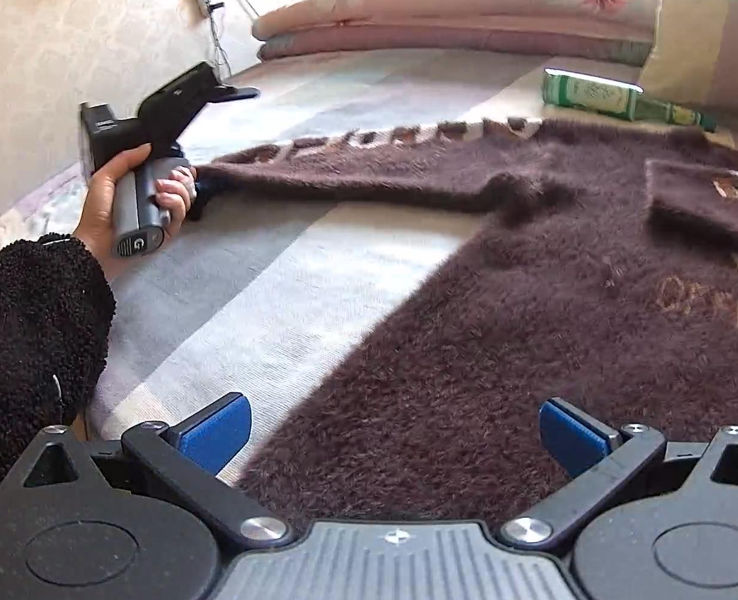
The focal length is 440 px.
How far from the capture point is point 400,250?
347mm

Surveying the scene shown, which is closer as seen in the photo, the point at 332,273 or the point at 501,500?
the point at 501,500

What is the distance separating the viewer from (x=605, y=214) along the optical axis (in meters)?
0.317

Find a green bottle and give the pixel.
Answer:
(612,101)

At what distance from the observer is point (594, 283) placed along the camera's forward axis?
0.263 meters

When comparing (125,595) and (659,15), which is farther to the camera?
(659,15)

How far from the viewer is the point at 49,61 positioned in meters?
1.173

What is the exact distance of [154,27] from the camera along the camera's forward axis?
1.441 m

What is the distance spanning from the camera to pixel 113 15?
1287mm

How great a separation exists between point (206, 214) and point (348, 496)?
371 mm

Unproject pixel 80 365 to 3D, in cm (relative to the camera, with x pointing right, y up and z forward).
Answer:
(-20.0, -4.5, 26.2)

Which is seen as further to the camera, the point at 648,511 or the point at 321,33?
the point at 321,33

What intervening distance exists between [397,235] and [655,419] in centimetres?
24.2

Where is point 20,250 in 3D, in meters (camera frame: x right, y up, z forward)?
(-0.258, 0.035, 0.256)

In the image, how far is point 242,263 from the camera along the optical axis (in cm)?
38.0

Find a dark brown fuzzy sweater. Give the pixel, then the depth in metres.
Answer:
(564, 315), 0.248 metres

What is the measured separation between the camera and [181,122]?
38.1 cm

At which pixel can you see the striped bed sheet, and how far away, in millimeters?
[268,267], 367 millimeters

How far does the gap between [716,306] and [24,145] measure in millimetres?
1898

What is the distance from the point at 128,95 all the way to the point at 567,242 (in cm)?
179.8

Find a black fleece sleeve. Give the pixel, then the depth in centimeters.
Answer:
(15, 315), 23.3 centimeters
